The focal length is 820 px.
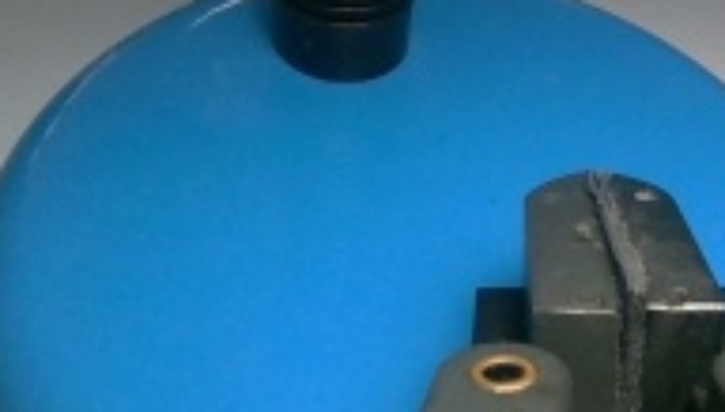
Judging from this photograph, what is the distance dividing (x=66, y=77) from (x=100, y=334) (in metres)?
0.09

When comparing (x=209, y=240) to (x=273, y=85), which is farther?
(x=273, y=85)

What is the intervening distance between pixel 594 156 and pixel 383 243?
0.04m

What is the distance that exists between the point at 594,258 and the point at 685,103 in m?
0.07

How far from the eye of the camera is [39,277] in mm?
117

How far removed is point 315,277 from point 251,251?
10 mm

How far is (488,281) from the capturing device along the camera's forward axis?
0.372 ft

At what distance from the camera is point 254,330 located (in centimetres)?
10.9

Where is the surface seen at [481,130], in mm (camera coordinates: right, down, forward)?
(20, -12, 134)

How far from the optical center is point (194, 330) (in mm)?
110

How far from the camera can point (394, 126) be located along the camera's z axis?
0.441 ft

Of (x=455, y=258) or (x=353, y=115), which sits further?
(x=353, y=115)

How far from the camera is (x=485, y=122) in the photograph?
135mm

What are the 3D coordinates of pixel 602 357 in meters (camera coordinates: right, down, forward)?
(0.022, 0.014, 0.074)

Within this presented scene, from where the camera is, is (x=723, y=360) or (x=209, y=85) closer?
(x=723, y=360)

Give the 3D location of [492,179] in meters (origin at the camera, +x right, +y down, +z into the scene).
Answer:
(0.020, -0.004, 0.127)

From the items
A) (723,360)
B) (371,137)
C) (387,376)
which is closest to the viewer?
(723,360)

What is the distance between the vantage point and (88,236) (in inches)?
4.75

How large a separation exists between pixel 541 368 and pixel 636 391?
0.01 meters

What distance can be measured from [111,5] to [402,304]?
11.9 centimetres

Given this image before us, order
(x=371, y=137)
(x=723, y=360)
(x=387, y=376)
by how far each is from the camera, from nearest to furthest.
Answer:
(x=723, y=360)
(x=387, y=376)
(x=371, y=137)

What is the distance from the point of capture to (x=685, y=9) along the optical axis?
0.678 ft

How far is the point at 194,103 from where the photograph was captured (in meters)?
0.14
